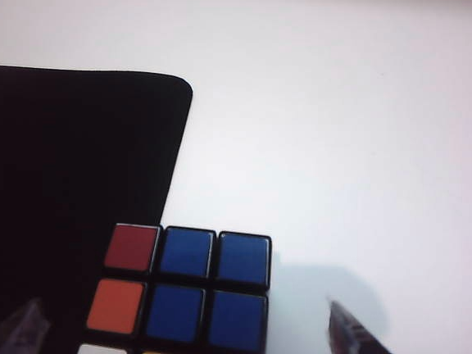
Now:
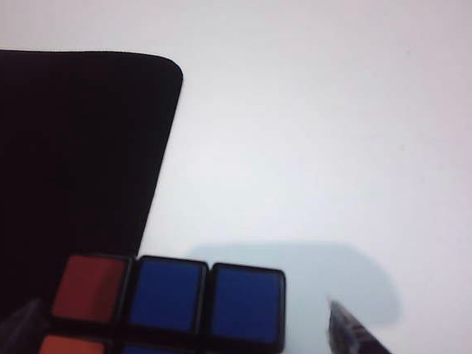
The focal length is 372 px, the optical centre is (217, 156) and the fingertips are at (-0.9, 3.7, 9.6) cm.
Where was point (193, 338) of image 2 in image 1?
[206, 281]
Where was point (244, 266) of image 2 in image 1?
[242, 233]
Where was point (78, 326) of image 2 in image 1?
[123, 273]
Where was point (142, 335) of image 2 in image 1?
[169, 278]
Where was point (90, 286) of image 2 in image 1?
[131, 246]
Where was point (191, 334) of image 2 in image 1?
[204, 278]
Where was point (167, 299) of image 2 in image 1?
[186, 255]
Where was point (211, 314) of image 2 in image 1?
[218, 264]
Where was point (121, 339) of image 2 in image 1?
[154, 282]
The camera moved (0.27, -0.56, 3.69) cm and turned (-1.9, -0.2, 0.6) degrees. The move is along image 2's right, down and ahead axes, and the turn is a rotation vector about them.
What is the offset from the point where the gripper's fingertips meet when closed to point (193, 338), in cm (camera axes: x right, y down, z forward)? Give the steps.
Match in image 1: (206, 281)
Lens distortion: small
With the camera's turn undone = (206, 281) rotated by (1.9, 0.2, -0.6) degrees = (209, 268)
Parallax in y = 268 - 338 = -70 px
Pixels from centre = 268 - 156 = 112 px
Depth = (focal length × move down - pixels from centre × move ahead) / parallax = (372 × (-0.56) - 112 × 3.69) / (-70) = (-208.32 - 413.28) / (-70) = -621.6 / (-70) = 8.9 cm
Right of the camera = (x - centre x) × depth / focal length = (193 - 217) × 8.9 / 372 = -0.6 cm
Down from the camera = (y - centre y) × depth / focal length = (338 - 156) × 8.9 / 372 = 4.4 cm
Offset = (right, down, depth) - fingertips = (-0.6, 4.4, 8.9) - (-0.9, 3.7, 9.6) = (0.3, 0.7, -0.7) cm
Between the fingers? yes
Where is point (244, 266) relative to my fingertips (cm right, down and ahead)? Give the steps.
Match in image 1: (242, 233)
Lens distortion: small
With the camera's turn undone = (242, 233) rotated by (1.9, 0.2, -0.6) degrees = (244, 220)
Parallax in y = 220 - 266 = -46 px
Pixels from centre = 220 - 156 = 64 px
Depth = (focal length × move down - pixels from centre × move ahead) / parallax = (372 × (-0.56) - 64 × 3.69) / (-46) = (-208.32 - 236.16) / (-46) = -444.48 / (-46) = 9.7 cm
Right of the camera = (x - centre x) × depth / focal length = (244 - 217) × 9.7 / 372 = 0.7 cm
Down from the camera = (y - centre y) × depth / focal length = (266 - 156) × 9.7 / 372 = 2.9 cm
Offset = (right, down, depth) - fingertips = (0.7, 2.9, 9.7) - (-0.9, 3.7, 9.6) = (1.6, -0.8, 0.1) cm
Between the fingers? maybe
